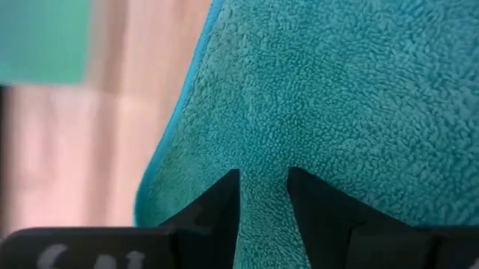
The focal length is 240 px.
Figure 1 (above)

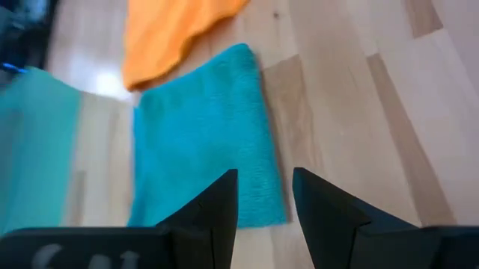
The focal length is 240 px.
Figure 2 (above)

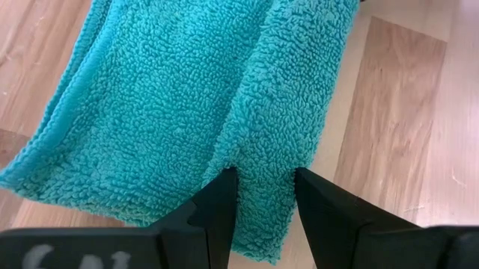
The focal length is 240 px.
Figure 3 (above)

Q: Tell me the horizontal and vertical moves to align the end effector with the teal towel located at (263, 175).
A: 1mm to the left; 4mm up
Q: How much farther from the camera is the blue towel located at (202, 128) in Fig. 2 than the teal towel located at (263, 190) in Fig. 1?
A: 108mm
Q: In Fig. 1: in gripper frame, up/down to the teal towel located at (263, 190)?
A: 5mm down
